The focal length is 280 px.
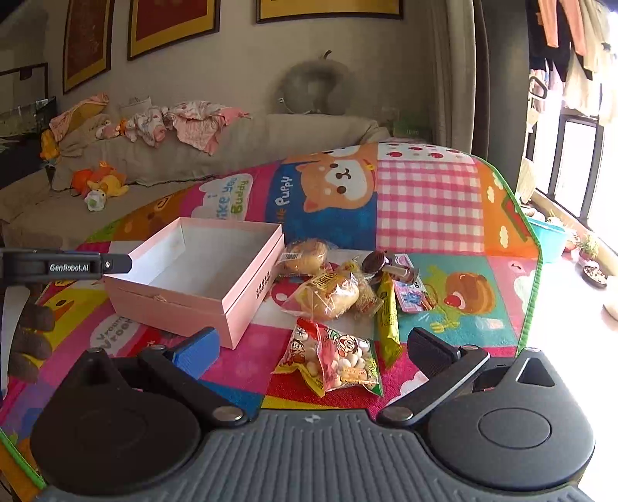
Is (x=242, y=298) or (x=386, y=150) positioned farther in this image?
(x=386, y=150)

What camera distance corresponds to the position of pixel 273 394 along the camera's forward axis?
0.257m

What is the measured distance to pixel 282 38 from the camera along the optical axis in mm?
1069

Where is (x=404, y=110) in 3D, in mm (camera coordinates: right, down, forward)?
(406, -673, 1117)

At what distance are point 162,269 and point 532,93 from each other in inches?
65.21

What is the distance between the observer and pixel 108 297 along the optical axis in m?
0.373

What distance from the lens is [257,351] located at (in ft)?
1.003

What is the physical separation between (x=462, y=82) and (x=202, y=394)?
3.105 feet

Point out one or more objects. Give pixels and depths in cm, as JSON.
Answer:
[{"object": "chocolate lollipop", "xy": [375, 263], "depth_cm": 41.0}, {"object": "blue tub", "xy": [549, 236], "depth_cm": 88.2}, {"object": "yellow stick pack", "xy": [386, 321], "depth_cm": 31.0}, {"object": "mat", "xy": [429, 193], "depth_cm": 47.2}, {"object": "beige sofa", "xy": [232, 147], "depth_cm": 114.8}, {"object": "candy bag", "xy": [332, 359], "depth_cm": 24.8}]

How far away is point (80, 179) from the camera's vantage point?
1169mm

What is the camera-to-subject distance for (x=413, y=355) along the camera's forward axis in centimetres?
12.1

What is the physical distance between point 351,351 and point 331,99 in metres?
1.119

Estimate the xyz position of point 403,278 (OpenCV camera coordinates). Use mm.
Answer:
(118, 23, 364)

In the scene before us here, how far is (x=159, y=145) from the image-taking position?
120.8cm

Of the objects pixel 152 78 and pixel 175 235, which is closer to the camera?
pixel 175 235

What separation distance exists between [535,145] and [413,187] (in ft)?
11.349

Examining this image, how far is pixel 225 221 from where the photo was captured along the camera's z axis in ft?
1.488
